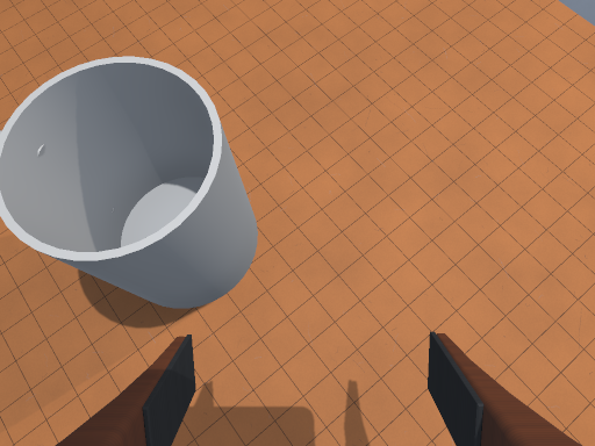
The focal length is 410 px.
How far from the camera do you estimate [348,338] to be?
0.224 m

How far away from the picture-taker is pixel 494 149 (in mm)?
261

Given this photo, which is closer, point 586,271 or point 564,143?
point 586,271

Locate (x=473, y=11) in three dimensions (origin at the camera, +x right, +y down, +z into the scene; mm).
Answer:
(129, -155, 301)

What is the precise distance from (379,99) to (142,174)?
0.160 metres

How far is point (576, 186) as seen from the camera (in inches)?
9.87

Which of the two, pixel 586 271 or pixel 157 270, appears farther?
pixel 586 271

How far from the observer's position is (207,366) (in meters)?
0.222

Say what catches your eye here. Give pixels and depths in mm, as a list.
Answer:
- mug [128,181]: 233 mm

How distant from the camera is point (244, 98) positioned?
28.1cm

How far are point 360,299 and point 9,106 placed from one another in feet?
0.887

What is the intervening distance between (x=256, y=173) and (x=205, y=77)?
0.279 ft

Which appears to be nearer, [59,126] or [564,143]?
[59,126]

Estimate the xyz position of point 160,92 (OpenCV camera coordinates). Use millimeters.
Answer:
(-59, -57, 178)

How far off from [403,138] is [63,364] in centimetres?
24.0

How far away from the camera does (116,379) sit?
8.71 inches

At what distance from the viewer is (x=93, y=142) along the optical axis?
19.5 cm

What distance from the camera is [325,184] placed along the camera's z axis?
25.7cm
